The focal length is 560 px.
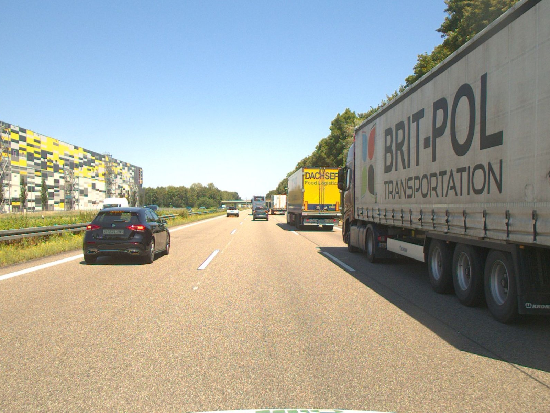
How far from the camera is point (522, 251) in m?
7.04

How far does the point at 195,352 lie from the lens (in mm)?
5957

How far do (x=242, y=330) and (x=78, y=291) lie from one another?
14.1 ft

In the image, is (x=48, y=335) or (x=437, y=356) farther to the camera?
(x=48, y=335)

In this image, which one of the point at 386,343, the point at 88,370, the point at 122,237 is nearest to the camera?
the point at 88,370

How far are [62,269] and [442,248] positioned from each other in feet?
27.5

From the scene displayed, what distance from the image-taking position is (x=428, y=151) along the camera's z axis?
10.7m

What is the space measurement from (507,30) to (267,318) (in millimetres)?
4893

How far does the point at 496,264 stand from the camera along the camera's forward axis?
8.08 meters

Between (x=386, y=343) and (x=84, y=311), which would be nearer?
(x=386, y=343)

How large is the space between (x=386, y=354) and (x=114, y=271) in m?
8.75

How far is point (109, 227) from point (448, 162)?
7.39 metres

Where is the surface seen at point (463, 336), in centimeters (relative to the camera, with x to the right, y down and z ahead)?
(228, 149, 675)

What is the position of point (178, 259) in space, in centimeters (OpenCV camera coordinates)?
(-277, 145, 1594)

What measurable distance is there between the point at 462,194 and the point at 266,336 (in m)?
4.17

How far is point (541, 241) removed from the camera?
6.49 metres

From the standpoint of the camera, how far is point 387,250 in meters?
14.1

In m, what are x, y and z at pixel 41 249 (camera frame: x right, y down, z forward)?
(-7.19, 1.25, 17.00)

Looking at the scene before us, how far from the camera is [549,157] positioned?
632 cm

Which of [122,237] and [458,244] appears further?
[122,237]

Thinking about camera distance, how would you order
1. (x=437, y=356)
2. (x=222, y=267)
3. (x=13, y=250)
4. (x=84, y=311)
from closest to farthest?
(x=437, y=356) < (x=84, y=311) < (x=222, y=267) < (x=13, y=250)

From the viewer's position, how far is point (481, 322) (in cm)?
754

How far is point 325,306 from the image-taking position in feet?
28.4
